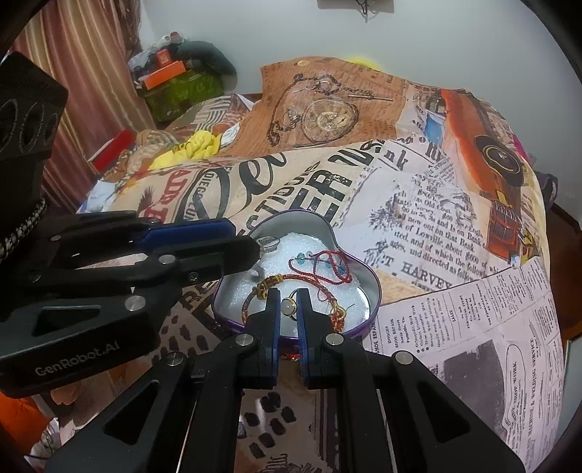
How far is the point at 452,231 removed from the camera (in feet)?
0.543

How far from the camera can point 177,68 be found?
38.90 inches

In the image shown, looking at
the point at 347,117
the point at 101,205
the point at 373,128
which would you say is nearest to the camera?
the point at 373,128

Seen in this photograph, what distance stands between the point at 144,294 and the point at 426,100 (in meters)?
0.722

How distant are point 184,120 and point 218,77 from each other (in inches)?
29.04

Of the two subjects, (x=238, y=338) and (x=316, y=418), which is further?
(x=316, y=418)

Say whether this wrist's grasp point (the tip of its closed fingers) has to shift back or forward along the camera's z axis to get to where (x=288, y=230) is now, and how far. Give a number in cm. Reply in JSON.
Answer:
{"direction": "forward", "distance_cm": 4.1}

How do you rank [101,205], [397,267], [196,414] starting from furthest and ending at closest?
1. [101,205]
2. [397,267]
3. [196,414]

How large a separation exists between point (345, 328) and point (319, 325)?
1.38 inches

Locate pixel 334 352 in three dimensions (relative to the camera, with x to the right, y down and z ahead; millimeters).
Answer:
(18, 40, 71)

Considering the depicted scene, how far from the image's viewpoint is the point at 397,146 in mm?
276

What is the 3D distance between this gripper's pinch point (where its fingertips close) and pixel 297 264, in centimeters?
3.1

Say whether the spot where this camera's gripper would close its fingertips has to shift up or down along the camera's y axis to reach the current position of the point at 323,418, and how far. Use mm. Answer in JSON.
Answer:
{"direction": "down", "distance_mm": 69}

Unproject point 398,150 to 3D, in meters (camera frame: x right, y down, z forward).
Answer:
(0.165, -0.130, 0.273)

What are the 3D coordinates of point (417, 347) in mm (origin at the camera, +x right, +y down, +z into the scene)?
(90, 72, 119)

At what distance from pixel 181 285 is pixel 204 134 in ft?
1.940

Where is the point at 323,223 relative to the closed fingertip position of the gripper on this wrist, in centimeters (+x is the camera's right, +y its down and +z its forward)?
(2.7, -4.8, 3.1)

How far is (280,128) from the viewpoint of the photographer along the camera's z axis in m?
0.458

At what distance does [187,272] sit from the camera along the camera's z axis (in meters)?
0.085

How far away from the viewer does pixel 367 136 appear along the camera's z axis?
1.178 ft

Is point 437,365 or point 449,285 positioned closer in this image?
point 437,365

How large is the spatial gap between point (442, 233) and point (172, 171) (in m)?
0.347

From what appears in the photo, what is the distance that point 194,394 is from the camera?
61mm

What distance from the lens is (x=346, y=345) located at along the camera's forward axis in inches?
2.90

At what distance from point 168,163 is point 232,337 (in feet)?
1.717

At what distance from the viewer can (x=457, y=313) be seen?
0.413ft

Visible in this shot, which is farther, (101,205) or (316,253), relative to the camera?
(101,205)
